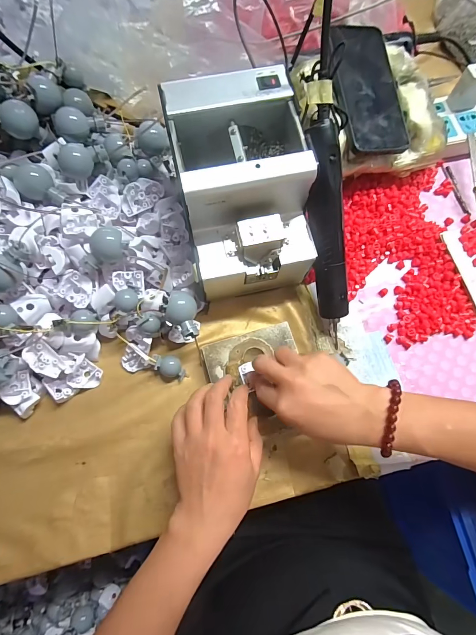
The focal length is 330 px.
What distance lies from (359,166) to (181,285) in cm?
27.3

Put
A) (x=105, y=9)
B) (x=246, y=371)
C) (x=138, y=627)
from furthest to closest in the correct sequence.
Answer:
(x=105, y=9) > (x=246, y=371) > (x=138, y=627)

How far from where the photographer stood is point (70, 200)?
0.378 meters

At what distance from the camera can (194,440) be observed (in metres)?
0.291

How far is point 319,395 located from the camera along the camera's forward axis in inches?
10.99

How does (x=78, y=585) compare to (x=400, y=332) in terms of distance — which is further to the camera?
(x=78, y=585)

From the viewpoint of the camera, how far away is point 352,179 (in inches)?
17.43

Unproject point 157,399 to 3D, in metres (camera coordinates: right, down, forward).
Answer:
(-0.093, 0.095, 0.382)

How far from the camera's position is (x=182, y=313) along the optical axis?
1.133ft

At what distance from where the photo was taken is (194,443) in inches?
11.38

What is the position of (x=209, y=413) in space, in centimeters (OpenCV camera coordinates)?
(-2.5, 8.6, 29.8)

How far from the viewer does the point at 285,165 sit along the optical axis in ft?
0.983

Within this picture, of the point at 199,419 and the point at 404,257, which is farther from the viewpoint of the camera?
the point at 404,257

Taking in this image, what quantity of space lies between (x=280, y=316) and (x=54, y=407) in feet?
0.924

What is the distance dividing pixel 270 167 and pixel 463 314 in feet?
1.008

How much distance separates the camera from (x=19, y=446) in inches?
14.38

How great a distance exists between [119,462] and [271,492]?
0.170m

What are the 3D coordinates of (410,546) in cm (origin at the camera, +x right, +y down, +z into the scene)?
(48.8, 64.5, 93.6)

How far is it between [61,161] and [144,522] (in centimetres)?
40.2

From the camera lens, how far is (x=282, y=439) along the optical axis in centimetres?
37.3

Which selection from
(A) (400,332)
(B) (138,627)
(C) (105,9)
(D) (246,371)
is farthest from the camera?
(C) (105,9)

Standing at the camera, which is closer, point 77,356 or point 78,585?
point 77,356

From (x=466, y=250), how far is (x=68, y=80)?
0.543 meters
